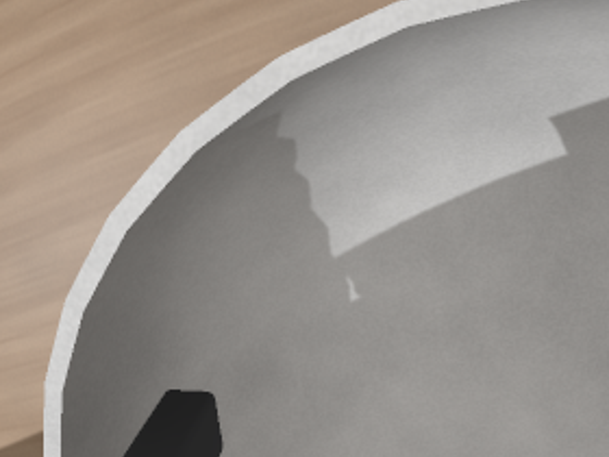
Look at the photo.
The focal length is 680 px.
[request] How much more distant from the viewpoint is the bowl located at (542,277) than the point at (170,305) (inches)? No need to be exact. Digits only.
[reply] 1
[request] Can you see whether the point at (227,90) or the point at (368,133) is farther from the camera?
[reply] point at (227,90)
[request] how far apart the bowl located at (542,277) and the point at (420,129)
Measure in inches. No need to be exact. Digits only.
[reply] 2
